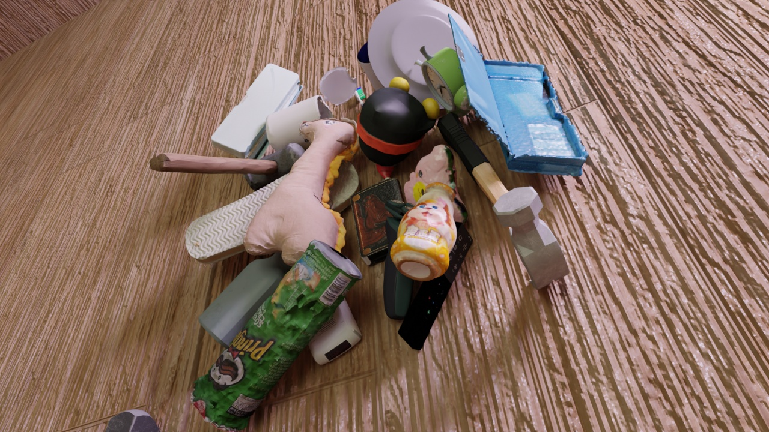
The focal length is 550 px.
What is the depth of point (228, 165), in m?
0.730
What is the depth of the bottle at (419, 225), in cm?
59.7
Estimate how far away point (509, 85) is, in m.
0.644
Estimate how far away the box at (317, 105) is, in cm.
91.4
